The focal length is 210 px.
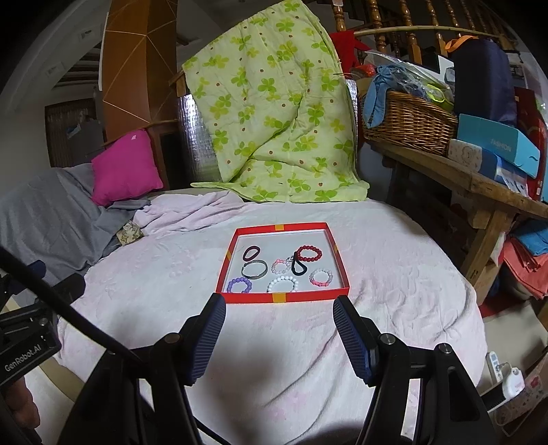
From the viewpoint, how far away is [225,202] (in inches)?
31.51

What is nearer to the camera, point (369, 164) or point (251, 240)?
point (251, 240)

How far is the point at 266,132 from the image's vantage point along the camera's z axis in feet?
3.098

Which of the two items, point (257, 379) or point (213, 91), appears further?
point (213, 91)

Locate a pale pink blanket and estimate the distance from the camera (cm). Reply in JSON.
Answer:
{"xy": [394, 274], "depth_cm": 44.1}

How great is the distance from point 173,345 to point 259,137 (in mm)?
1045

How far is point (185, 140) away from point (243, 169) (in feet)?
1.419

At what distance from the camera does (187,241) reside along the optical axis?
0.643 m

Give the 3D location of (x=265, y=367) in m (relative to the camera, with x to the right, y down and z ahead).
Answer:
(-0.019, 0.200, 0.292)

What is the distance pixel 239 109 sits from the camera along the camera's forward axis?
916mm

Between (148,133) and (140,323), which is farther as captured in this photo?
(148,133)

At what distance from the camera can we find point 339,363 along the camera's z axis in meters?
0.283

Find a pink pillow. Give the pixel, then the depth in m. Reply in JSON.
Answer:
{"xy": [125, 168], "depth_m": 0.755}

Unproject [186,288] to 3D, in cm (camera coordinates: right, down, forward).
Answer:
(-21.7, 11.2, 45.6)

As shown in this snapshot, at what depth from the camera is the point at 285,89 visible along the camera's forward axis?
33.47 inches

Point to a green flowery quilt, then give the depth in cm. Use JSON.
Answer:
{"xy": [274, 113], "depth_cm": 89.5}

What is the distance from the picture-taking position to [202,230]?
724 mm

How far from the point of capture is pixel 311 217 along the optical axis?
706 millimetres

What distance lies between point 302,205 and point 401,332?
0.598 metres

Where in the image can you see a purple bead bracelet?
(239, 285)

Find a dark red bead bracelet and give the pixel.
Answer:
(309,253)

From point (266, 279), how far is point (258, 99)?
885 millimetres

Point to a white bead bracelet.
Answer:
(282, 283)
